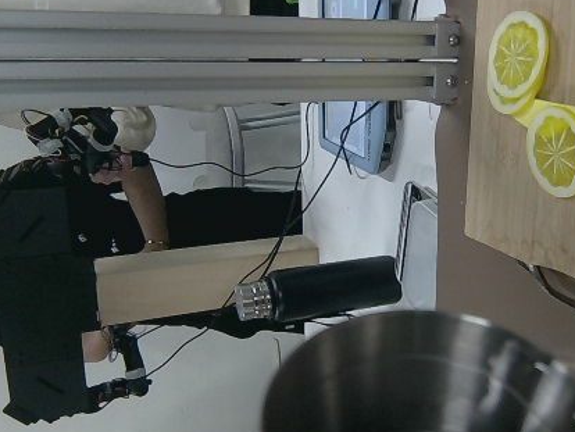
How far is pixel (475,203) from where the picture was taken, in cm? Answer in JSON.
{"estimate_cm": 49.3}
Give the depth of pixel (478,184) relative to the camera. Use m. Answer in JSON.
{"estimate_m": 0.486}
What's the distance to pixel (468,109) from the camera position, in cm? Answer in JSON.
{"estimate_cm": 51.0}
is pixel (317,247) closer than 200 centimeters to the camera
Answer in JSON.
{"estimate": true}
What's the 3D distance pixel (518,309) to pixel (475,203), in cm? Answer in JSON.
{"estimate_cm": 8.7}
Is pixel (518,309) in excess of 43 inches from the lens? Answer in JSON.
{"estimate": false}
